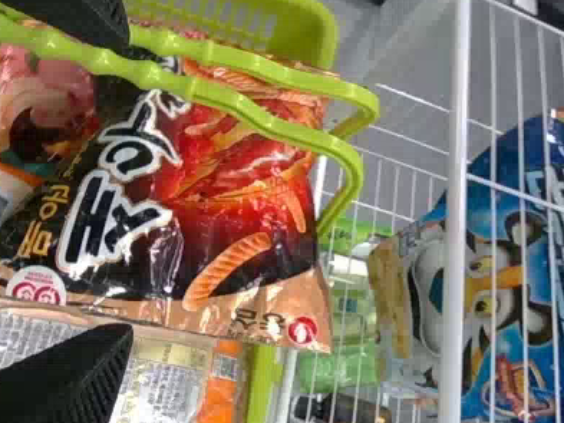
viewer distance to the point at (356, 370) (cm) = 80.8
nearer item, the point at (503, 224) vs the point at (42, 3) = point at (42, 3)
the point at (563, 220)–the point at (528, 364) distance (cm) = 12.0
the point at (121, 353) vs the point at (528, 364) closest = point at (121, 353)
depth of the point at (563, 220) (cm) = 44.1
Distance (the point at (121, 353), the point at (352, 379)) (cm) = 68.7
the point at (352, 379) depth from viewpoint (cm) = 80.5
